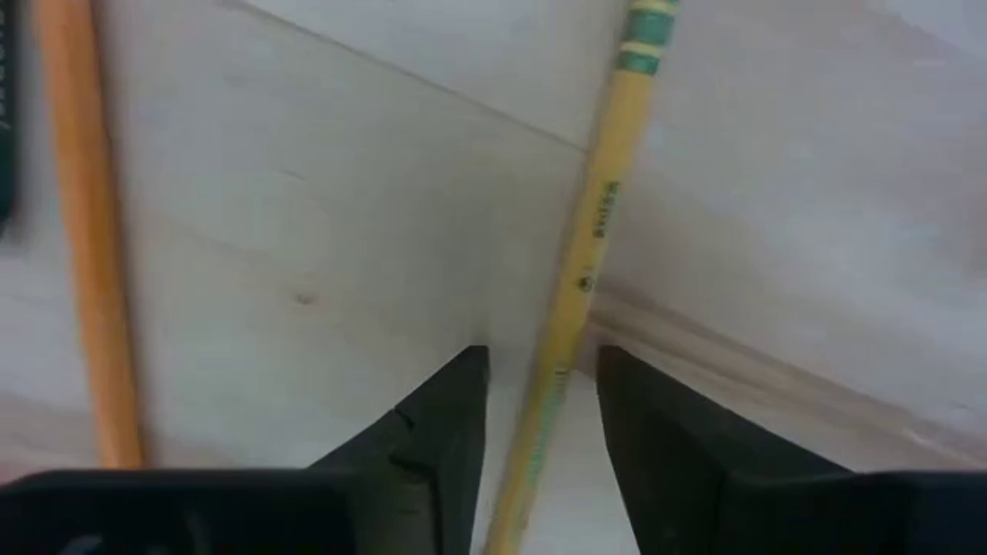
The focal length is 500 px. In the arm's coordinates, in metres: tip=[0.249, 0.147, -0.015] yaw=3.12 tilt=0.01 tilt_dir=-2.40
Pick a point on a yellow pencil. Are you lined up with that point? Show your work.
Yellow pencil: at (586, 278)
Where the gripper would land: (543, 362)
Gap right in the image ≈ 0.009 m
Gap up in the image ≈ 0.019 m
Image right, in the arm's axes = (cos(yaw), sin(yaw)) = (cos(3.12), sin(3.12)) = (-1.000, 0.022)
Image up, in the arm's axes = (-sin(yaw), cos(yaw)) = (-0.022, -1.000)
Move = gap right × image right + gap up × image up = 0.009 × (-1.000, 0.022) + 0.019 × (-0.022, -1.000) = (-0.009, -0.019) m
Goal = tip + move = (0.249, 0.147) + (-0.009, -0.019) = (0.240, 0.128) m
Length of the move = √((-0.009)² + (-0.019)²) = 0.021 m
Lined up (within 0.02 m)? 0.021 ≥ 0.02, so no
